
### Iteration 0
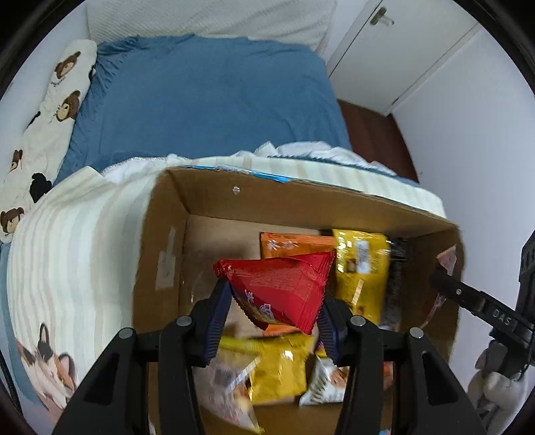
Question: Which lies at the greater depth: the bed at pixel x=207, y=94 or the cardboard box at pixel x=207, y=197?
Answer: the bed

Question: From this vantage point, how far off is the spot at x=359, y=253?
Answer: 225 millimeters

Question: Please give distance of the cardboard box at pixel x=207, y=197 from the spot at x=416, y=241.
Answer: 286 millimeters

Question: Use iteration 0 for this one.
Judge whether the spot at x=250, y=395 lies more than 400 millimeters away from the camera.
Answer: no

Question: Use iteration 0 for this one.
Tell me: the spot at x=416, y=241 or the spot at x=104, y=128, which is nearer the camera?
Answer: the spot at x=416, y=241


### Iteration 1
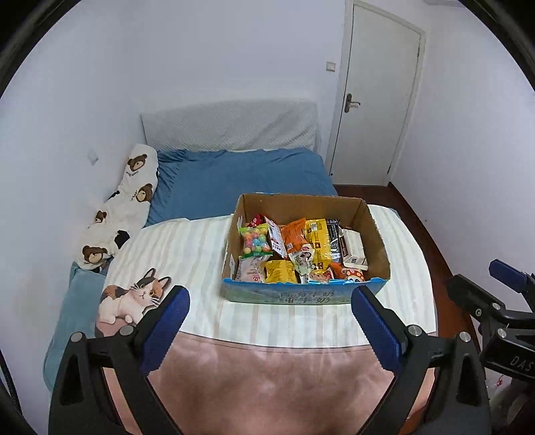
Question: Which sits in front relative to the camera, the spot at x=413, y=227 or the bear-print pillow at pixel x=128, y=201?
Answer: the bear-print pillow at pixel x=128, y=201

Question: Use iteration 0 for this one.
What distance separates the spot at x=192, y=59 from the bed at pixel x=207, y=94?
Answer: 268 millimeters

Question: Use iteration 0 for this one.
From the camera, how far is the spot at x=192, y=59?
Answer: 693 millimeters

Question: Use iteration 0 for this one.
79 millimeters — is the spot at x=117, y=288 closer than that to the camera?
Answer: no

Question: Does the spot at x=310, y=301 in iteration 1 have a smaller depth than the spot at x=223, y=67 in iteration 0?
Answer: yes

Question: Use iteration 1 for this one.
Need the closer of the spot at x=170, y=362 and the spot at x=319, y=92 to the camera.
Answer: the spot at x=170, y=362

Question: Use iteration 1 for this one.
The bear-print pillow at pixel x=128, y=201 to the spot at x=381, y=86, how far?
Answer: 2125 millimeters

